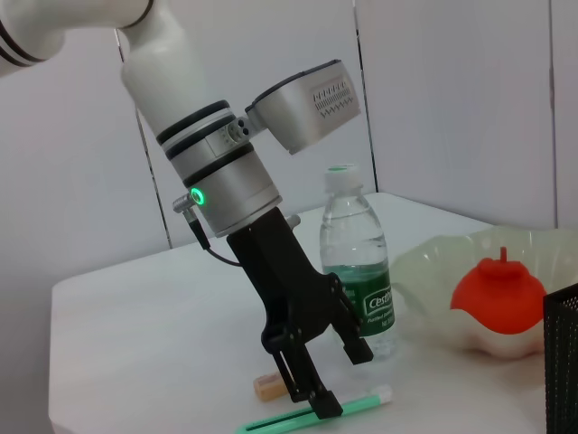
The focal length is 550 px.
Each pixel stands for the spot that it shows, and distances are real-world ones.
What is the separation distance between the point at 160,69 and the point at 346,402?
0.961 feet

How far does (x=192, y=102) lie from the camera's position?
0.383 m

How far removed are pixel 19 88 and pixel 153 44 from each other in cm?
52.8

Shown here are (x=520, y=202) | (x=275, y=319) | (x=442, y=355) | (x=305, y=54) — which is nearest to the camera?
(x=275, y=319)

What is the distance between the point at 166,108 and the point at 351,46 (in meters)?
0.662

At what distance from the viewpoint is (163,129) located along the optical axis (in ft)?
1.275

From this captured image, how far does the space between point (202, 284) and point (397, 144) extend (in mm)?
433

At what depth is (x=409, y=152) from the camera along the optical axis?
3.075ft

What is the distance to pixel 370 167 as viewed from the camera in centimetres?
104.5

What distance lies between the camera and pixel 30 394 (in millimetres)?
903

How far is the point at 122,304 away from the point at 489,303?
0.472 m

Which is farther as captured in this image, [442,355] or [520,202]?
[520,202]

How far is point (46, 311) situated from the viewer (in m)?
0.880

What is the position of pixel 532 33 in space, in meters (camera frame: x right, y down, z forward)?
(0.280, -0.218, 0.652)

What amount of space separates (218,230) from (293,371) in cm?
11.4

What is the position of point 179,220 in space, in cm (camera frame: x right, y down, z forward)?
(-19.8, 0.3, 93.4)

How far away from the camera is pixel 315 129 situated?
371 mm

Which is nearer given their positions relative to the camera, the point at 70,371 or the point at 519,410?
the point at 519,410

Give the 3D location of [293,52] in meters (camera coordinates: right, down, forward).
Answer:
(-0.003, -0.283, 0.938)

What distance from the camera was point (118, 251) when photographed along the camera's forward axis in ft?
2.978

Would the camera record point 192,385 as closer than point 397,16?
Yes

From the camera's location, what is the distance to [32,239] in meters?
0.854

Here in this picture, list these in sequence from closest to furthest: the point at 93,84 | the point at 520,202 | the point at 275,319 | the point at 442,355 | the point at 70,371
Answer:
the point at 275,319 → the point at 442,355 → the point at 70,371 → the point at 520,202 → the point at 93,84
